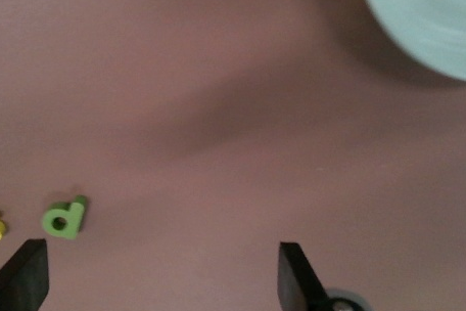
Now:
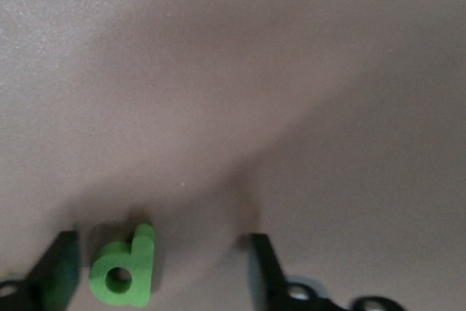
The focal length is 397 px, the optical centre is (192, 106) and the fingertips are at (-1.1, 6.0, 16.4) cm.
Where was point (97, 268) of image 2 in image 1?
[47, 215]
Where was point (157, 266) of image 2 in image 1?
[84, 218]
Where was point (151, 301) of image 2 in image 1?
[78, 236]
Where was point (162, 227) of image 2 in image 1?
[92, 199]
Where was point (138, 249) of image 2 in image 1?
[73, 209]
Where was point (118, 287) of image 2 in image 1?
[58, 227]
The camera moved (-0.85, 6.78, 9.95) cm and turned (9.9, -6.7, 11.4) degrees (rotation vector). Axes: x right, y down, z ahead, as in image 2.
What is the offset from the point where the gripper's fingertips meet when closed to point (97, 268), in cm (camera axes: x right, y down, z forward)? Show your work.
In image 1: (47, 215)
Lens distortion: small
Corrected for the turn = (47, 215) rotated by (-9.9, 6.7, -11.4) degrees = (121, 312)
Parallax in y = 312 - 268 = 44 px
Pixels from centre = 312 - 106 = 206 px
Depth = (focal length * move down - pixels from centre * move ahead) / parallax = (397 * 6.78 - 206 * 9.95) / 44 = (2691.66 - 2049.7) / 44 = 641.96 / 44 = 14.6 cm
Right of the camera = (x - centre x) * depth / focal length = (97 - 192) * 14.6 / 397 = -3.5 cm
Down from the camera = (y - centre y) * depth / focal length = (268 - 106) * 14.6 / 397 = 6.0 cm
From the fingertips = (right, down, depth) - fingertips = (-3.5, 6.0, 14.6) - (-1.1, 6.0, 16.4) = (-2.4, 0.0, -1.8) cm
Would the fingertips close on that exact spot? maybe
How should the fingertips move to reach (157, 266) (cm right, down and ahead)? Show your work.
In image 1: (84, 218)
Lens distortion: small
Corrected for the turn = (84, 218) rotated by (-9.9, 6.7, -11.4) degrees = (159, 309)
Parallax in y = 309 - 266 = 43 px
Pixels from centre = 309 - 106 = 203 px
Depth = (focal length * move down - pixels from centre * move ahead) / parallax = (397 * 6.78 - 203 * 9.95) / 43 = (2691.66 - 2019.85) / 43 = 671.81 / 43 = 15.6 cm
Right of the camera = (x - centre x) * depth / focal length = (157 - 192) * 15.6 / 397 = -1.4 cm
Down from the camera = (y - centre y) * depth / focal length = (266 - 106) * 15.6 / 397 = 6.3 cm
From the fingertips = (right, down, depth) - fingertips = (-1.4, 6.3, 15.6) - (-1.1, 6.0, 16.4) = (-0.3, 0.3, -0.8) cm
Would the fingertips close on that exact spot? yes
